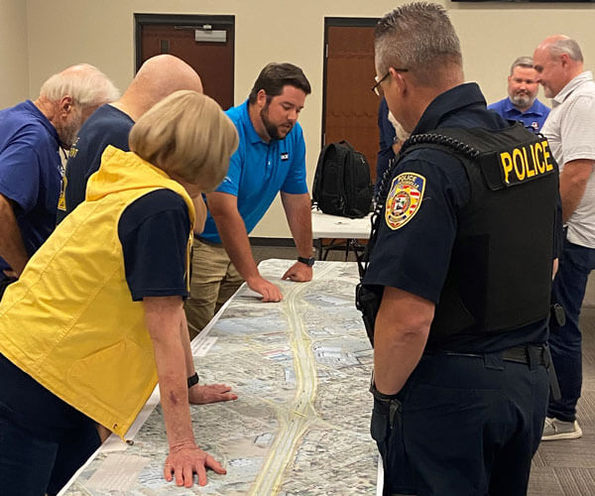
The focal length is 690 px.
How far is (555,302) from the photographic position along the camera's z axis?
116 inches

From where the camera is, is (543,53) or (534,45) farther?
(534,45)

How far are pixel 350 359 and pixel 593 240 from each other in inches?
60.2

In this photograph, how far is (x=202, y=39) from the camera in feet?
23.1

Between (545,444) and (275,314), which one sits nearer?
(275,314)

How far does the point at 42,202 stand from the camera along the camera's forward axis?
7.43 feet

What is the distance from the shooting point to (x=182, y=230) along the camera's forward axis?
1.24m

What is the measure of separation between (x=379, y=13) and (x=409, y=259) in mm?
6163

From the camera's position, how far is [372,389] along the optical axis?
4.58ft

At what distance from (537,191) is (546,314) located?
25 cm

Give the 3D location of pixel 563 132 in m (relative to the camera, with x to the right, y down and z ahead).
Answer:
(1.12, -0.48, 2.90)

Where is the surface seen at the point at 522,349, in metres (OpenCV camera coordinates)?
(0.43, 0.20, 1.33)

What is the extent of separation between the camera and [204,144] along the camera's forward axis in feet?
4.09

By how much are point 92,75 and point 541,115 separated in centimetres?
339

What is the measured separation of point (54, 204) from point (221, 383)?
0.97 metres

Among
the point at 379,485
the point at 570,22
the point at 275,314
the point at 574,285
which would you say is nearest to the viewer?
the point at 379,485

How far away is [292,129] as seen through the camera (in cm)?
285

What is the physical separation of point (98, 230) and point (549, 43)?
2.56 meters

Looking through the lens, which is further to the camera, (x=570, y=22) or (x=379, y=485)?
(x=570, y=22)

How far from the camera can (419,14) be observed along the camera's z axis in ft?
4.38

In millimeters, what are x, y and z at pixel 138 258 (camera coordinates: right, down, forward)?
(-281, 18, 1222)

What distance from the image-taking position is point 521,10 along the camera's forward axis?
21.8ft

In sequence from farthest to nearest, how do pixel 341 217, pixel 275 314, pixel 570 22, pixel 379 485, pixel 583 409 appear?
1. pixel 570 22
2. pixel 341 217
3. pixel 583 409
4. pixel 275 314
5. pixel 379 485
